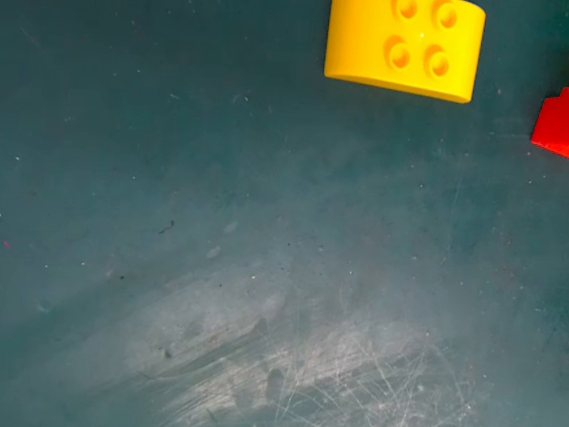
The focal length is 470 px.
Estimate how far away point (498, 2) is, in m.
0.202
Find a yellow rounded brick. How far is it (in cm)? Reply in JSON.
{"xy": [406, 36], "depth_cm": 17.6}
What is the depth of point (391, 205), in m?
0.211
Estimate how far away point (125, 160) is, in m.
0.181
